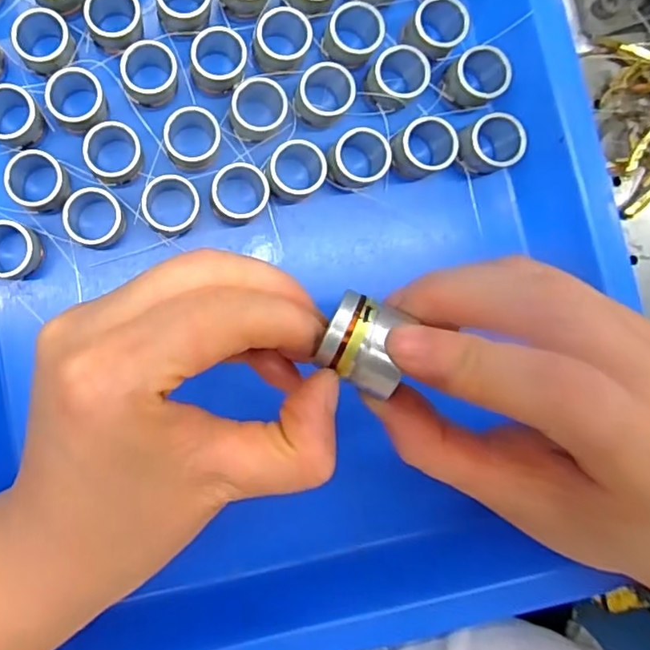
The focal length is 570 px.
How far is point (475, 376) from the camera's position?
0.487 feet

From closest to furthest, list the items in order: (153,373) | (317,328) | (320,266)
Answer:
(153,373) < (317,328) < (320,266)

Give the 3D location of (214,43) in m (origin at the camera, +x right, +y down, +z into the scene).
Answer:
(-0.053, -0.135, 0.250)

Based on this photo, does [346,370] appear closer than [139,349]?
No

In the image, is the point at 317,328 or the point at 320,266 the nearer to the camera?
the point at 317,328

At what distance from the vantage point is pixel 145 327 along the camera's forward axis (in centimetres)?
13.7

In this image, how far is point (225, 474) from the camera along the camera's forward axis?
0.507 ft

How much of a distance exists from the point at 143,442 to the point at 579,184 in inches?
8.65

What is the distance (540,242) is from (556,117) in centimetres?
5.6

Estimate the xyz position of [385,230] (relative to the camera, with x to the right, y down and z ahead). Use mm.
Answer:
(26, -48, 280)

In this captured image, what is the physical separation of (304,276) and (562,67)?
0.145 meters

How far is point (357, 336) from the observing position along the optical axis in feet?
0.532

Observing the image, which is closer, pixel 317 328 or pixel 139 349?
pixel 139 349

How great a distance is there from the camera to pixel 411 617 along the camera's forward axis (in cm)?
27.3

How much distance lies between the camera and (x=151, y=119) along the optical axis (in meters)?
0.241

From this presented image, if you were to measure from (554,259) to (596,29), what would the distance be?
12.7cm

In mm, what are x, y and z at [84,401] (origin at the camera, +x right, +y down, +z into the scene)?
(-57, 18, 128)

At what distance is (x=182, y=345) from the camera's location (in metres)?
0.137

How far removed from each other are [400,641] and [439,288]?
175 mm

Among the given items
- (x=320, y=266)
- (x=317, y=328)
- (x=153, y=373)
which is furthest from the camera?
(x=320, y=266)

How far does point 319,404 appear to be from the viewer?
0.158 m

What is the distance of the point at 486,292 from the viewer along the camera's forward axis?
0.527 feet

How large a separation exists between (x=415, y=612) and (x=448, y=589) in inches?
0.68
